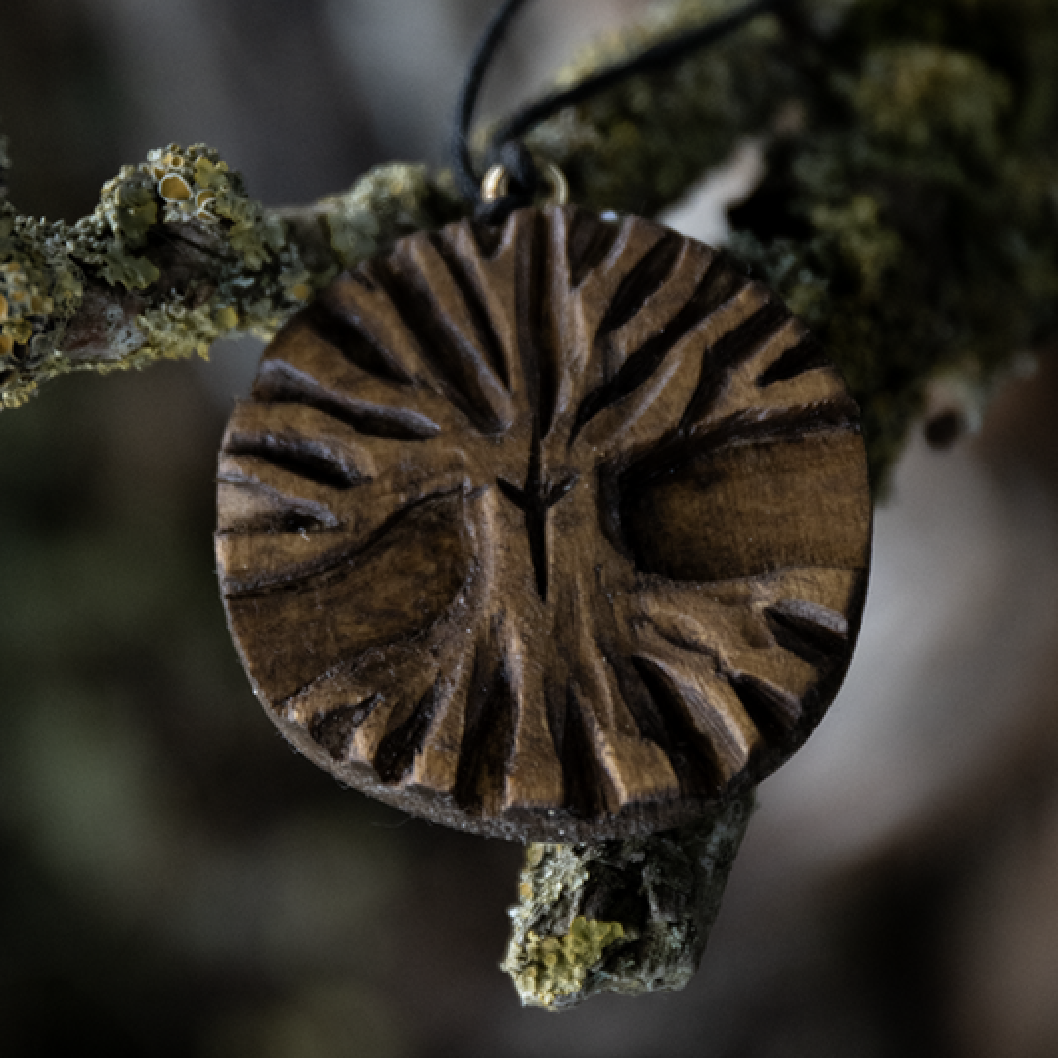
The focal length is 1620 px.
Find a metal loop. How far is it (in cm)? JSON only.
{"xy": [503, 183], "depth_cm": 10.9}
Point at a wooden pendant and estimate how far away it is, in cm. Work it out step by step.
Position in the image: (544, 530)
Opposite edges: (223, 519), (866, 536)
Size in pixels = sqrt((866 - 223)^2 + (536 - 519)^2) = 643 px
Real size ≈ 3.9 cm
Depth = focal length * real size / size in pixels = 1620 * 3.9 / 643 = 9.8 cm
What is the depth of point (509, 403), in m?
0.099
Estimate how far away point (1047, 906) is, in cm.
13.9
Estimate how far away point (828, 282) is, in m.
0.117
